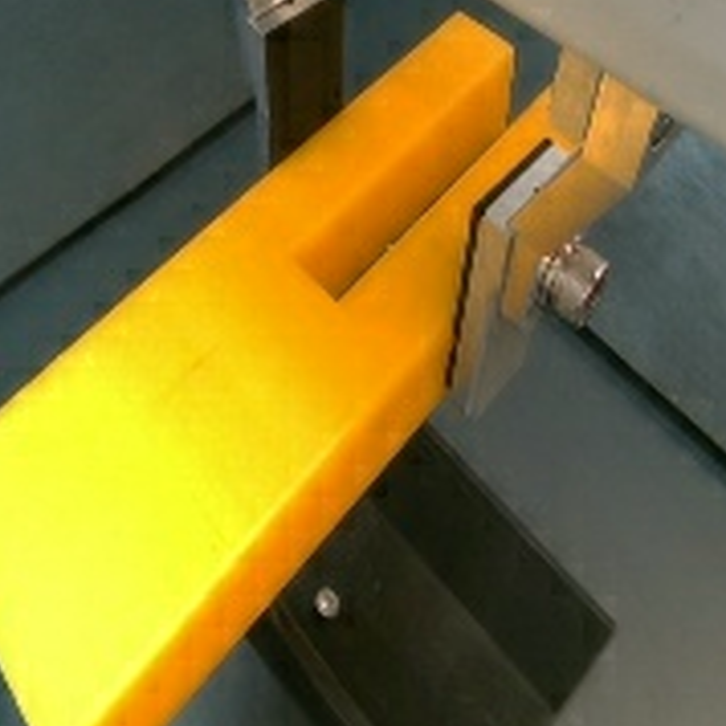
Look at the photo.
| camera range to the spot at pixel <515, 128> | 5.8 inches. |
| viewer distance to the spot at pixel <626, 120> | 3.6 inches. |
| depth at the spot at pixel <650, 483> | 13.4 inches. |
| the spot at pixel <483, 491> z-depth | 11.3 inches. |
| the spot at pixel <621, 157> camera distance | 3.7 inches. |
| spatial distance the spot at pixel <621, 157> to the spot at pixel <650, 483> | 11.0 inches. |
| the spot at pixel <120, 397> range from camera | 4.3 inches. |
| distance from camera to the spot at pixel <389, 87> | 6.0 inches. |
